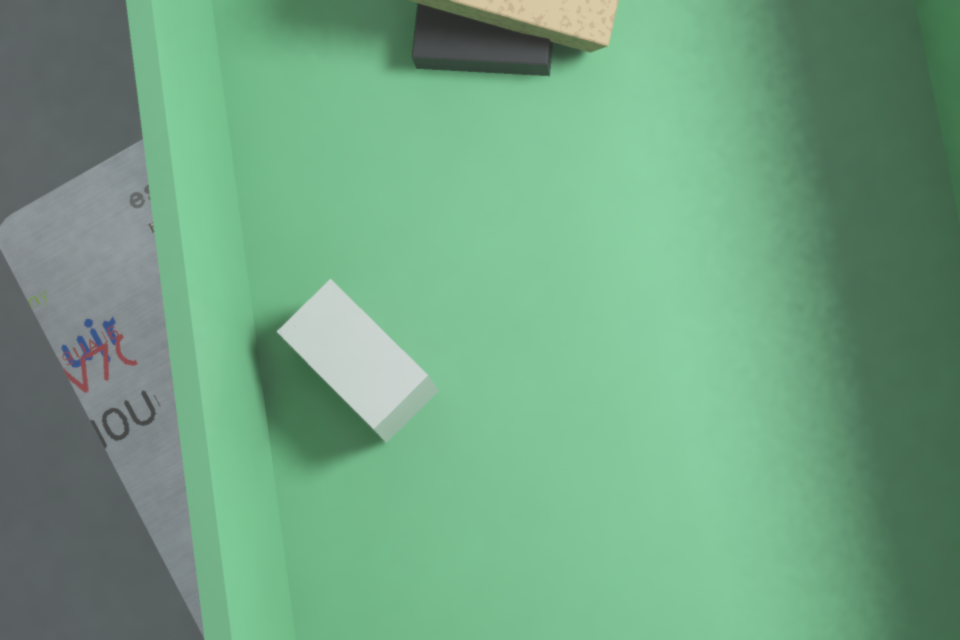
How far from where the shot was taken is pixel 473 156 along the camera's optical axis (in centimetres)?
129.3

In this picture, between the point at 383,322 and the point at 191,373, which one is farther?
the point at 383,322

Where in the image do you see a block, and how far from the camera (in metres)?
[358,360], 1.232 metres

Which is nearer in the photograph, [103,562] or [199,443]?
[199,443]

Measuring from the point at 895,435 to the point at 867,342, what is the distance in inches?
1.99

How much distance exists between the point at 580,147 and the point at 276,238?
0.170 m

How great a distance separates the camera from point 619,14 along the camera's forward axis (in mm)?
1302

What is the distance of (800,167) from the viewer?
1272 millimetres

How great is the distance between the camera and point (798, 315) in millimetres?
1256

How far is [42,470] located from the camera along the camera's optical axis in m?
1.286

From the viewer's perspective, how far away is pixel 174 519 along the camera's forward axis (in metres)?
1.269

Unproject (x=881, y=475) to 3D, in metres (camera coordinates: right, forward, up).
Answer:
(0.205, 1.233, -0.080)

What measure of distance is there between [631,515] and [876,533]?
0.125m

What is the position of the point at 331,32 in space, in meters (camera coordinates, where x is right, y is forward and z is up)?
(-0.081, 1.317, 0.157)

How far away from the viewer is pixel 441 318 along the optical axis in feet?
4.187

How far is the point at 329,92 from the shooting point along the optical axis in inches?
51.58

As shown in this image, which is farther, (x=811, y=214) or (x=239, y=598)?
(x=811, y=214)

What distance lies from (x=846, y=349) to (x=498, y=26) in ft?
0.826
